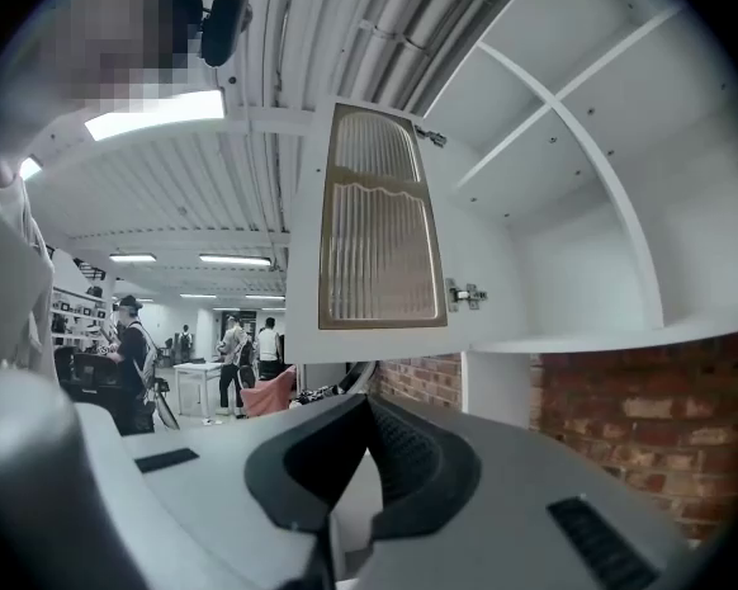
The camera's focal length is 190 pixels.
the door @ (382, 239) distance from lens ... 31.5 centimetres
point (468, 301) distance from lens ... 33.7 centimetres
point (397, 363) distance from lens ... 119.7 centimetres
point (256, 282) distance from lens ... 356.1 centimetres
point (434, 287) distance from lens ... 32.2 centimetres
